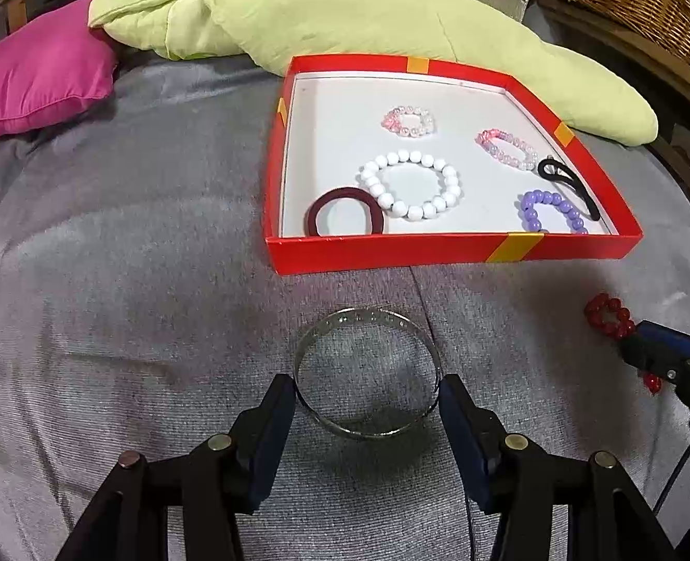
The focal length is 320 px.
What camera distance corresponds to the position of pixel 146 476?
0.187 ft

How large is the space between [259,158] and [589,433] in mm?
275

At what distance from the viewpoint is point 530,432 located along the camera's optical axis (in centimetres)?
11.8

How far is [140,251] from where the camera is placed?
0.17 meters

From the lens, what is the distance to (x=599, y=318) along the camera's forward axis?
148 millimetres

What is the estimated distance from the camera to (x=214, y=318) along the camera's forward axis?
146 millimetres

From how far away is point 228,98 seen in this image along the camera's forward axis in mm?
294

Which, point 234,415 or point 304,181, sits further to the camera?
point 304,181

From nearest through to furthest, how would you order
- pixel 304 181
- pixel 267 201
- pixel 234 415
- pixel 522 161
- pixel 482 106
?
pixel 234 415
pixel 267 201
pixel 304 181
pixel 522 161
pixel 482 106

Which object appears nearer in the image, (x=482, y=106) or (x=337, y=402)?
(x=337, y=402)

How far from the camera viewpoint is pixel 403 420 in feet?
0.40

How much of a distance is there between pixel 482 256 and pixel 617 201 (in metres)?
0.15

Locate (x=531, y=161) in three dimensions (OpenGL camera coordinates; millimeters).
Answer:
(155, 104, -224)

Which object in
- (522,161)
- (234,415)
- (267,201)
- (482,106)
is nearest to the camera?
(234,415)

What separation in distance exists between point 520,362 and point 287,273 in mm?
128

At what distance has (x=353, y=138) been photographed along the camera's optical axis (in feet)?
0.77

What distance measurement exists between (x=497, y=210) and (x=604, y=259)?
0.10 m

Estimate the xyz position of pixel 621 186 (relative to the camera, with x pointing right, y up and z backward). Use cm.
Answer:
(32.9, 12.1, -26.4)

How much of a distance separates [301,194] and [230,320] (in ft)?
0.31

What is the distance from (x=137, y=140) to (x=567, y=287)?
0.39 metres

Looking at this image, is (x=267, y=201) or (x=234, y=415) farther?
(x=267, y=201)

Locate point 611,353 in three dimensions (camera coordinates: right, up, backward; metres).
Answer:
(0.162, -0.042, -0.140)

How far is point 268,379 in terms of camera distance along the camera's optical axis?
130mm
